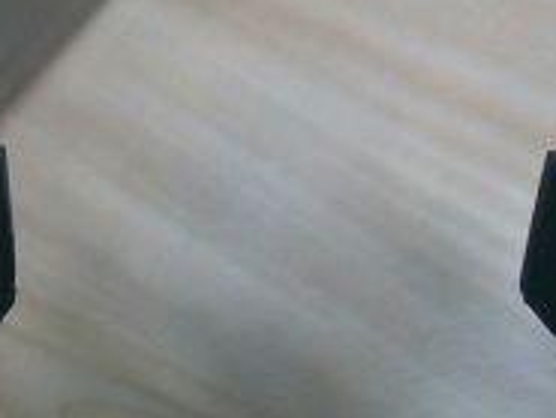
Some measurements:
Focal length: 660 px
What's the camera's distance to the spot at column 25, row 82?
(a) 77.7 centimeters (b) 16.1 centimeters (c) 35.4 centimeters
b
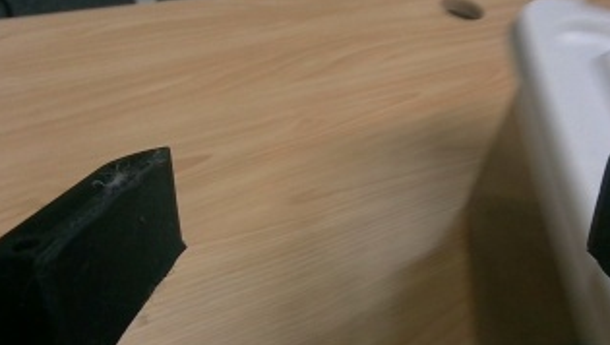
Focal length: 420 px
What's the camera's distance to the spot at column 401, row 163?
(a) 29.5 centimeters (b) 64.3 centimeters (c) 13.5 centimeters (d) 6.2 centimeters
a
